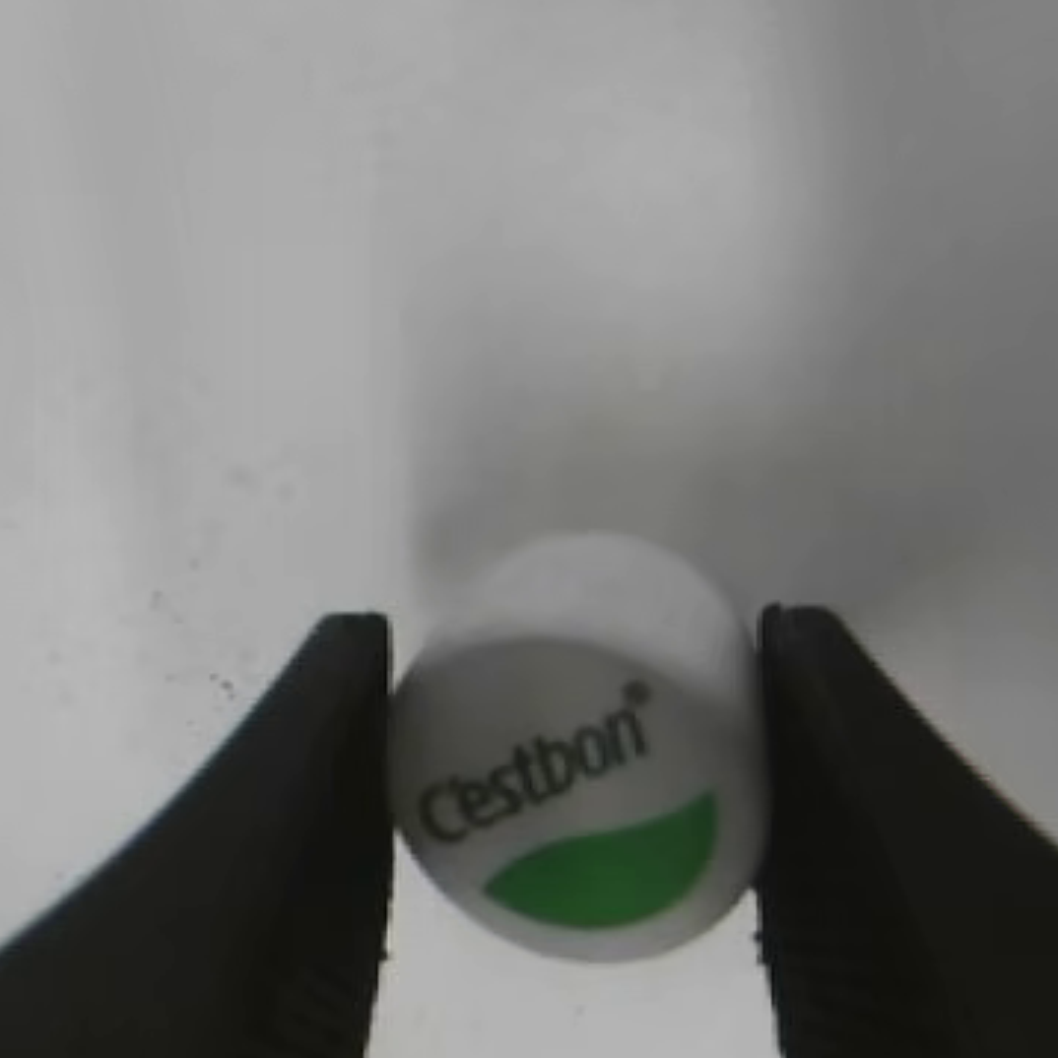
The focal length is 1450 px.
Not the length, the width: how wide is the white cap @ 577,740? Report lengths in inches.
around 1.1 in
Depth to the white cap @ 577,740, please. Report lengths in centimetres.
around 10.3 cm
